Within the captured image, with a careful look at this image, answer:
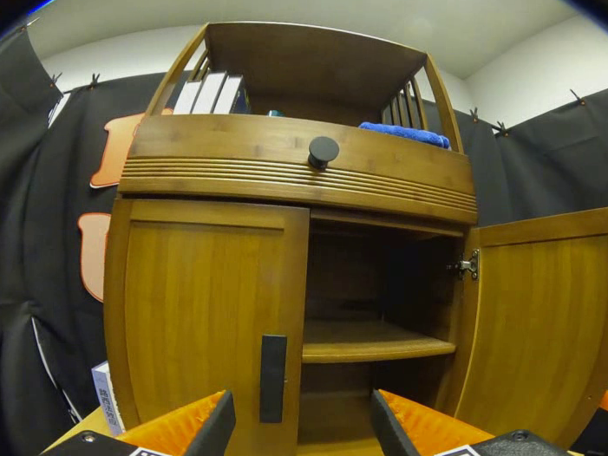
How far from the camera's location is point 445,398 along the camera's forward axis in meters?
0.359

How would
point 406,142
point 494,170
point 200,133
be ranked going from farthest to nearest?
1. point 494,170
2. point 406,142
3. point 200,133

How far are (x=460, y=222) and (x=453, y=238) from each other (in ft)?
0.202

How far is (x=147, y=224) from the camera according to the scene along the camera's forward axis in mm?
325

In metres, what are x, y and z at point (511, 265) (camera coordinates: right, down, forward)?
(0.285, 0.049, 0.300)

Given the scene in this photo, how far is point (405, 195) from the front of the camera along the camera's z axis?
383mm

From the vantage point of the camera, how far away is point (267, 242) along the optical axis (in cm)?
35.0

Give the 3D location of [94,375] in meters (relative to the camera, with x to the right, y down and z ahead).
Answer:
(-0.420, 0.312, 0.354)

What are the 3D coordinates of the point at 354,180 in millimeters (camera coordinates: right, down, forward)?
(70, -76, 378)

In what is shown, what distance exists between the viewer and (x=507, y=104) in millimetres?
1338

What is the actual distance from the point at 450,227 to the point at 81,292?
3.313ft

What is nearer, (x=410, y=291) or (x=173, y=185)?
(x=173, y=185)

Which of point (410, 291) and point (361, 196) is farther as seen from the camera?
point (410, 291)

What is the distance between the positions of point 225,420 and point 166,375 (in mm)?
255

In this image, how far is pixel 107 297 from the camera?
0.293 m

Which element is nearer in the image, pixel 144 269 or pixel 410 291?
pixel 144 269

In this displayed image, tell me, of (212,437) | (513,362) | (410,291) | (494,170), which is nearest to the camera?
(212,437)

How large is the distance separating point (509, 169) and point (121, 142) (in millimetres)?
1490

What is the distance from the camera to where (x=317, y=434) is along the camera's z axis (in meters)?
0.446

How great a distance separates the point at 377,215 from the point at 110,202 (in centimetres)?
76.9

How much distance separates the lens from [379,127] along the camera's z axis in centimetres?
45.2

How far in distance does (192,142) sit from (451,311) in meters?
0.514

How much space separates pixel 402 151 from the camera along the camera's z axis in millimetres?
404
